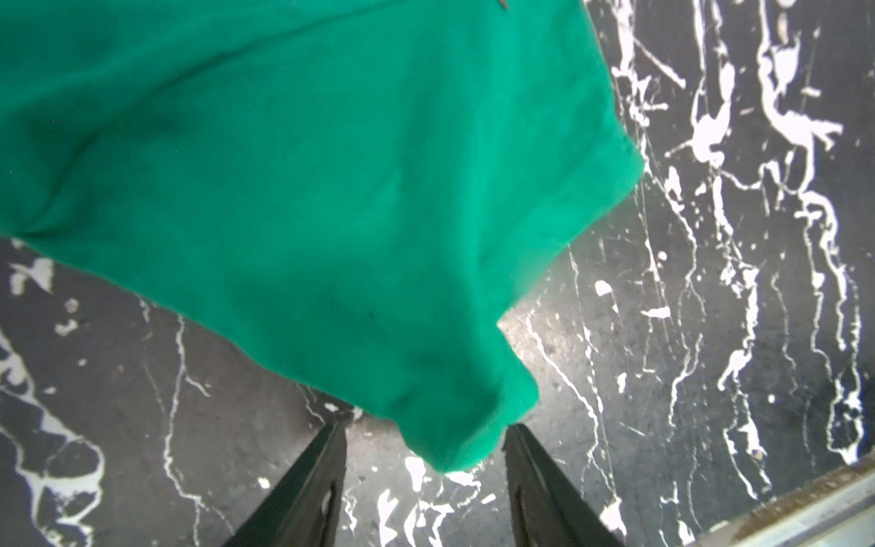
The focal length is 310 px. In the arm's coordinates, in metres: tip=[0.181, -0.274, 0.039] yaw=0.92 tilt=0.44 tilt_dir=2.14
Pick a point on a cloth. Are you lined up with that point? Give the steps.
Cloth: pixel (326, 172)
Spot straight below the gripper: (416, 394)
Gap right in the picture: about -0.033 m
Gap up in the picture: about 0.082 m
Picture right, in the arm's axes = (cos(yaw), sin(yaw)) = (cos(0.92), sin(0.92)) = (0.606, 0.796)
Picture up, in the arm's axes = (-sin(yaw), cos(yaw)) = (-0.796, 0.606)
Move = gap right * picture right + gap up * picture up = -0.033 * (0.606, 0.796) + 0.082 * (-0.796, 0.606) = (-0.085, 0.023) m
Target = tip + move = (0.181, -0.274) + (-0.085, 0.023) = (0.096, -0.251) m
Distance to move = sqrt((-0.085)^2 + 0.023^2) = 0.088 m
Lined up (within 0.02 m)? 0.088 >= 0.02, so no
